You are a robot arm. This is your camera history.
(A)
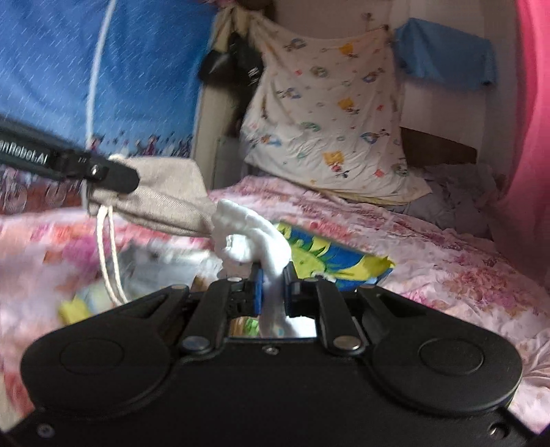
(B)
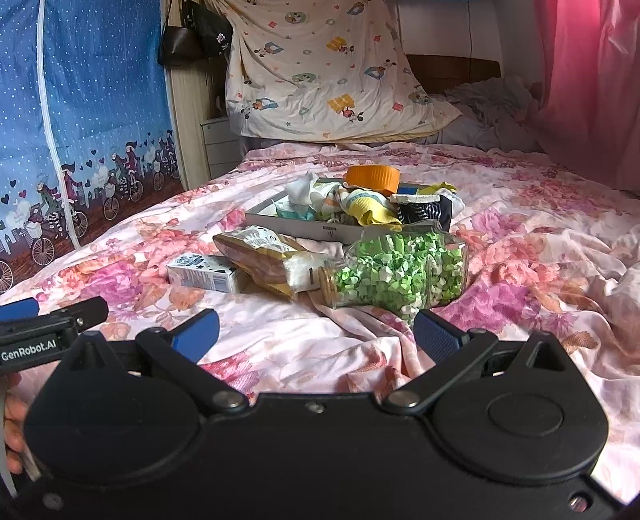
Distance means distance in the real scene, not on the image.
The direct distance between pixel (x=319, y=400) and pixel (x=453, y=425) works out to 0.03 m.
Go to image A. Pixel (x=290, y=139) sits 1.63 m from the camera.
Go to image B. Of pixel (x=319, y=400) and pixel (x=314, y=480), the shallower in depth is pixel (x=314, y=480).
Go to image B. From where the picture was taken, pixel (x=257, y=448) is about 0.05 m away.
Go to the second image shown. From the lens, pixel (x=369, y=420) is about 0.06 m away.
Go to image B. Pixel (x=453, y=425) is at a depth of 0.05 m.
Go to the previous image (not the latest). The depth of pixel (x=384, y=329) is 0.06 m.
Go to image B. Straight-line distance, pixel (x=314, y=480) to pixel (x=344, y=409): 0.02 m.
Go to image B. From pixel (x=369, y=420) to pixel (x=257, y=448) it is 0.02 m.
